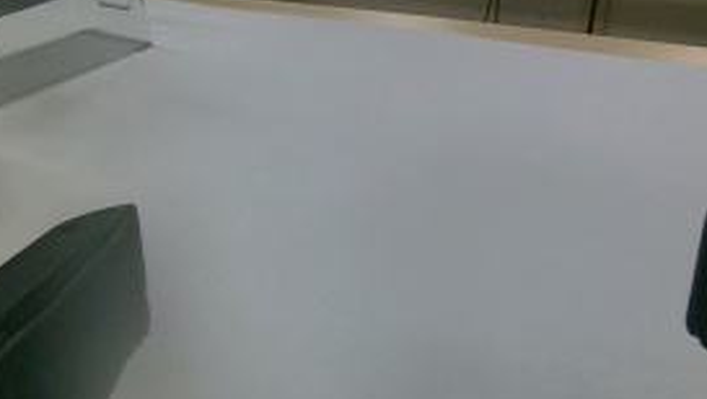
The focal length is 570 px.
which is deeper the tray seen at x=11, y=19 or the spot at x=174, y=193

The tray seen at x=11, y=19

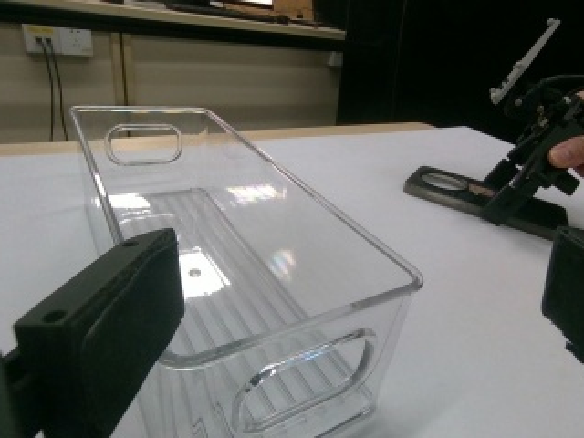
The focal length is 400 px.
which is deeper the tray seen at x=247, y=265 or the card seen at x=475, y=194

The card

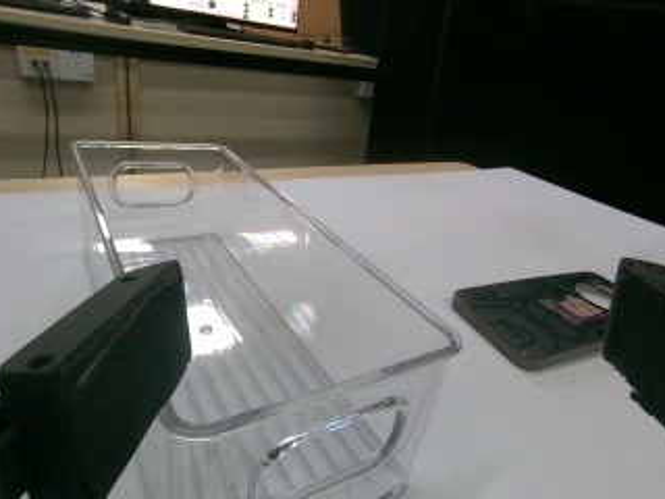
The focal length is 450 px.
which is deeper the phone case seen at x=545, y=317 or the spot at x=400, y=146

The spot at x=400, y=146

